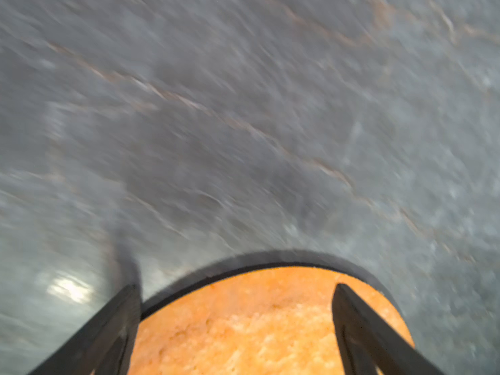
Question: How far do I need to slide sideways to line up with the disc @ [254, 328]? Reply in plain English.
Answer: The lateral move that lines the hand up with the disc @ [254, 328] is 1.2cm right.

